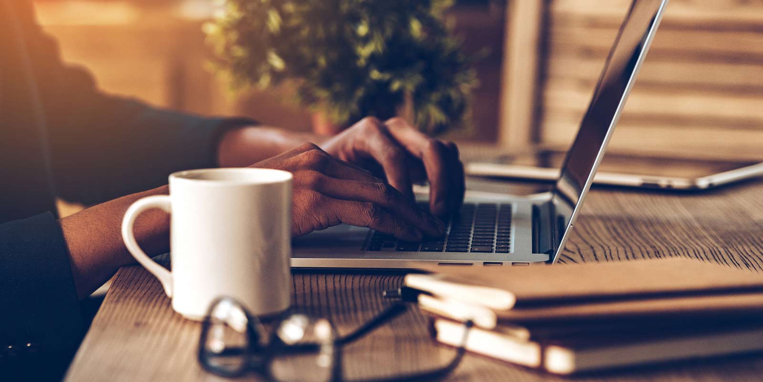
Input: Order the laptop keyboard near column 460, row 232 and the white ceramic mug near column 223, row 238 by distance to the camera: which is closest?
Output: The white ceramic mug.
